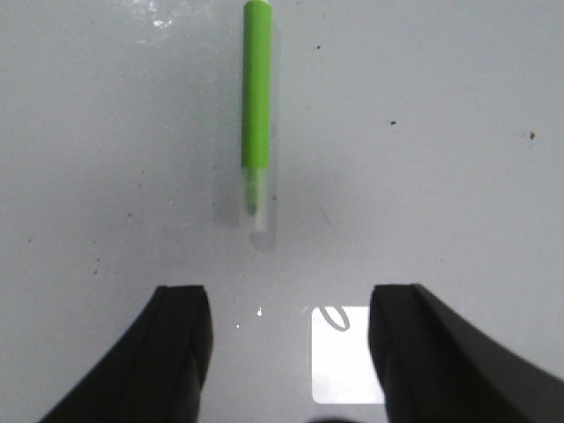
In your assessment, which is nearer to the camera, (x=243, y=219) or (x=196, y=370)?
(x=196, y=370)

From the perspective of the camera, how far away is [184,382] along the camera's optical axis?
0.274 ft

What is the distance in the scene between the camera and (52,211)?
0.253 metres

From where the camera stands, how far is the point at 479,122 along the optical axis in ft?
0.841

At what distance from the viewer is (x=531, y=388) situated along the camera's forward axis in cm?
7.0

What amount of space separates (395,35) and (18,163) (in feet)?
0.766

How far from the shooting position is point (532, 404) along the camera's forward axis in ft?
0.219

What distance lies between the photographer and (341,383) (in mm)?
247

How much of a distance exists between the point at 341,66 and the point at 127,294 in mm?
183

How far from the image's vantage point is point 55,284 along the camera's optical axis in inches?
9.88

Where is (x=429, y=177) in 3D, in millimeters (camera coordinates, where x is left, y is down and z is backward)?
(-88, -14, -254)

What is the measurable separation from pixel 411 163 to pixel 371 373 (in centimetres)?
12.2

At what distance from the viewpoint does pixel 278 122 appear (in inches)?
10.11

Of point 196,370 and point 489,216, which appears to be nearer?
point 196,370

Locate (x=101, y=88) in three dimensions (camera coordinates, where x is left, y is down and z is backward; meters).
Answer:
(0.105, -0.067, -0.258)

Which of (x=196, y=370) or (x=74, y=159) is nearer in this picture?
(x=196, y=370)

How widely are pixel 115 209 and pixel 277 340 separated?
0.120 metres

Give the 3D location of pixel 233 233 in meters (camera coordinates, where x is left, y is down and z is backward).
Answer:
(0.027, 0.019, -0.252)

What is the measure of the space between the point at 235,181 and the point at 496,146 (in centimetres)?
15.4

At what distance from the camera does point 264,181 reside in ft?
0.835

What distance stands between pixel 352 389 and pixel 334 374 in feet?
0.043
